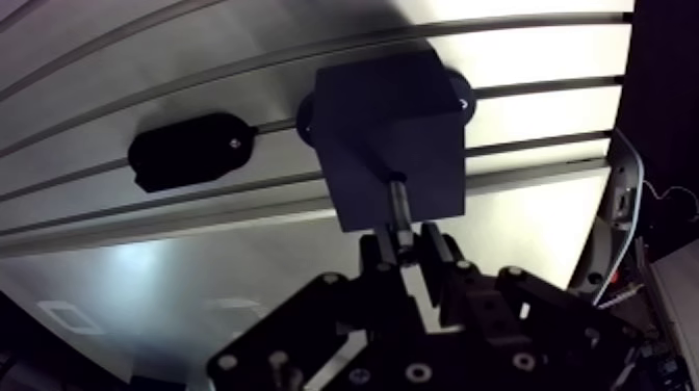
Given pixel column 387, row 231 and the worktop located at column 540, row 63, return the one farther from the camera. worktop located at column 540, row 63
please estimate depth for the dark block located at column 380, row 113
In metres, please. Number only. 0.190
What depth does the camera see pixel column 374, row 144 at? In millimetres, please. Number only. 194
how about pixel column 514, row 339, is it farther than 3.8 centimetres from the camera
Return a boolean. true
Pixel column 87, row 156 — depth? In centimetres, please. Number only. 28.9
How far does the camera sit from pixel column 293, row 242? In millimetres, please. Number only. 347
